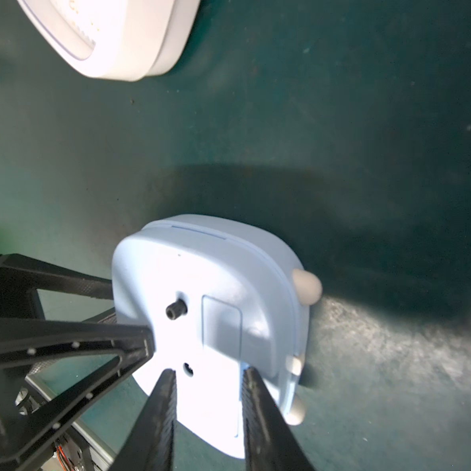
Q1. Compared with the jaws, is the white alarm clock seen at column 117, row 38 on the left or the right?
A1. left

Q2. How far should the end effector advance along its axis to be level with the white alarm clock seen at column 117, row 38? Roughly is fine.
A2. 5 cm

